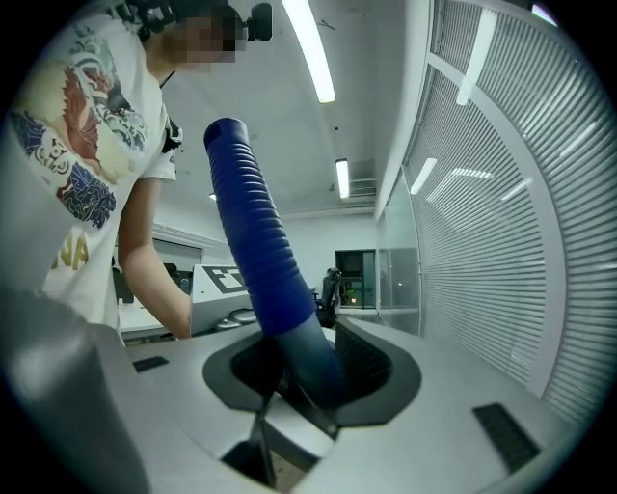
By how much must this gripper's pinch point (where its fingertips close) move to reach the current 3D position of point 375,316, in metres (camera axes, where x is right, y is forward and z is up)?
(1.725, 3.431, -1.791)

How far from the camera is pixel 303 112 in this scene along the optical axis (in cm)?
200.5

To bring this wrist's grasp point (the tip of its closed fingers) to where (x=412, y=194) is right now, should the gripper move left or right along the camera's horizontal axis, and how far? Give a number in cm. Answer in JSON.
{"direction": "right", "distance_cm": 118.2}

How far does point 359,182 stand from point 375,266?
2.551m

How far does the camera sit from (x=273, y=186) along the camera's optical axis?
160.06 inches

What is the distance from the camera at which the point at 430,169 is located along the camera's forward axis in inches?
38.09

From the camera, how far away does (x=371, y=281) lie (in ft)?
14.295

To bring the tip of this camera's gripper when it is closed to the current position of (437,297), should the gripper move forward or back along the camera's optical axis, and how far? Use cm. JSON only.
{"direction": "forward", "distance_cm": 89.3}

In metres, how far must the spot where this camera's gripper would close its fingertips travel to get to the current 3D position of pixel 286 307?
0.042

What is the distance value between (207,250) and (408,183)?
594.0 centimetres

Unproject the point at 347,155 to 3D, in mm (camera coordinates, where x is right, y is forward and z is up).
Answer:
(862, 3111, 2227)

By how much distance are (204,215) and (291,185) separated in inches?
120.48

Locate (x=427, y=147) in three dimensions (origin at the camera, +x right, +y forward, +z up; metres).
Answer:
(1.010, 0.916, 0.884)

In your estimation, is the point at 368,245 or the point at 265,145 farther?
the point at 368,245

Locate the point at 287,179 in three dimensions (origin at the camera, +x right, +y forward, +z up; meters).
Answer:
(-0.668, 3.834, 1.919)

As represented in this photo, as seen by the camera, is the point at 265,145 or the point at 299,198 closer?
the point at 265,145

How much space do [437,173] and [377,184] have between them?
263.8 cm

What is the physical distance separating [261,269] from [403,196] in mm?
2210

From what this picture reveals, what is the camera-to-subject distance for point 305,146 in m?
2.762

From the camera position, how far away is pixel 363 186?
3.644 meters

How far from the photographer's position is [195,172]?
2.971 metres

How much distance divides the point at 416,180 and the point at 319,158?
2508 mm

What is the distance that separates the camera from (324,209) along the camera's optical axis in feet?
14.517

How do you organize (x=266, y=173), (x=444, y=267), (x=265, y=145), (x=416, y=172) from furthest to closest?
(x=266, y=173) → (x=265, y=145) → (x=416, y=172) → (x=444, y=267)

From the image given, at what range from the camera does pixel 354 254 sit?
4.537 meters

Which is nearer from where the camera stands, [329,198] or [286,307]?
[286,307]

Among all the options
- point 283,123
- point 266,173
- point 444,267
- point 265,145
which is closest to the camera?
point 444,267
